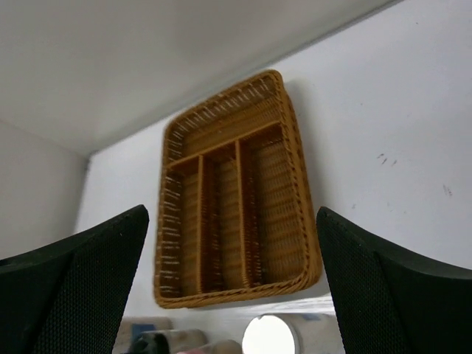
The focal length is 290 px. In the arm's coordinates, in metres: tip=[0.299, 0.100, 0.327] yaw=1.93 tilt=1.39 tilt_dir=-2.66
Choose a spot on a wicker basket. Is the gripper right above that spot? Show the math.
Wicker basket: pixel (233, 254)
Spot straight below the gripper: (369, 280)
Gap right in the image ≈ -0.213 m
Gap up in the image ≈ 0.058 m
Image right, in the arm's axes = (cos(yaw), sin(yaw)) = (cos(1.93), sin(1.93)) = (-0.352, 0.936)
Image up, in the arm's axes = (-sin(yaw), cos(yaw)) = (-0.936, -0.352)
Move = gap right * image right + gap up * image up = -0.213 * (-0.352, 0.936) + 0.058 * (-0.936, -0.352) = (0.021, -0.220) m
Goal = tip + move = (0.299, 0.100) + (0.021, -0.220) = (0.320, -0.120) m
Length of the move = sqrt(0.021^2 + (-0.220)^2) = 0.221 m
Lined up (within 0.02 m)? 0.221 >= 0.02, so no
